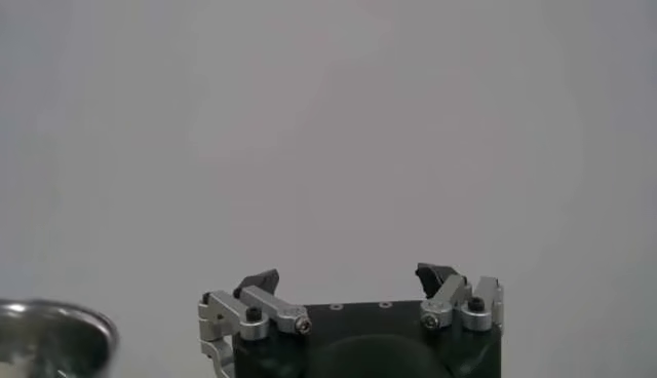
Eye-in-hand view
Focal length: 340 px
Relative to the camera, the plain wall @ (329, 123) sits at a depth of 19 inches.
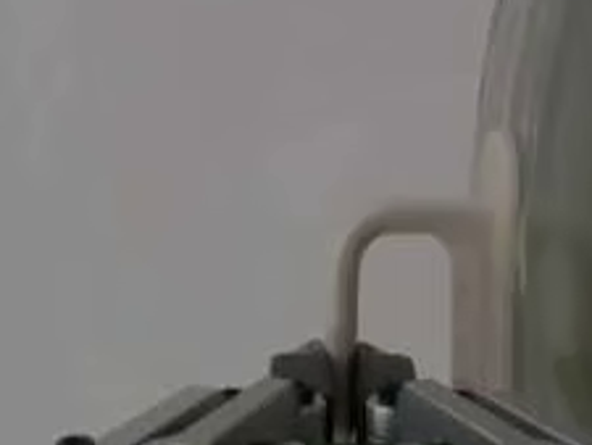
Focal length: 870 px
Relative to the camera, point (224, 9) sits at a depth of 20 inches.
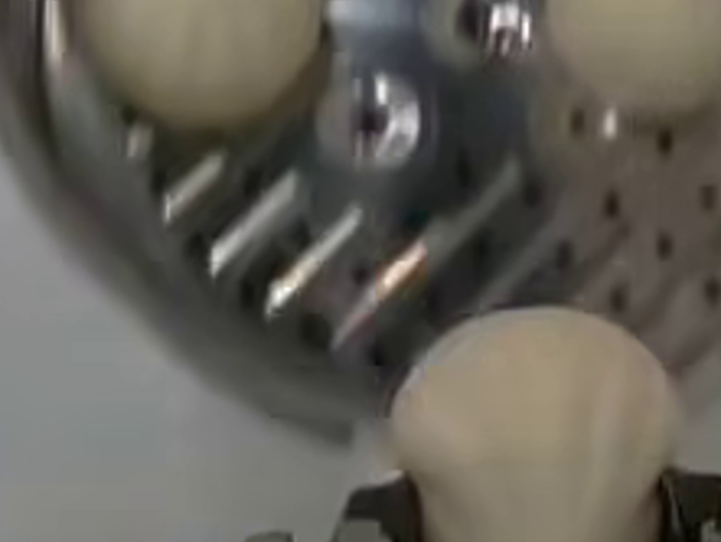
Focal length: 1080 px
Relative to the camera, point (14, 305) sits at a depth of 20 inches.
